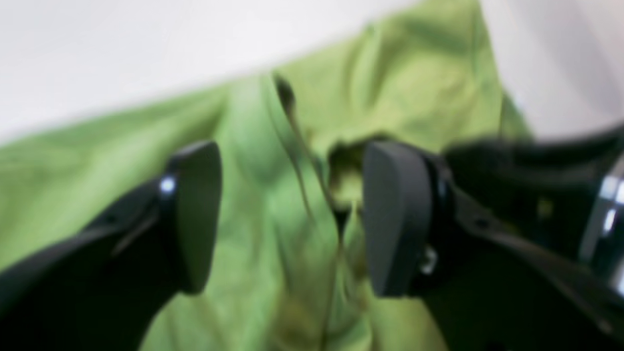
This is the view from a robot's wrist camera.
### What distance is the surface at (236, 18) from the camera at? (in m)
0.270 metres

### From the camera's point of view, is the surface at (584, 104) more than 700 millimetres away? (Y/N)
N

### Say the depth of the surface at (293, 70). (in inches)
10.4 inches

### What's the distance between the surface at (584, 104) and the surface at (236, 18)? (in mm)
341 millimetres

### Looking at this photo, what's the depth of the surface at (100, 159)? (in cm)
19.8 centimetres

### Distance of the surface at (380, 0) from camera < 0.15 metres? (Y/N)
N

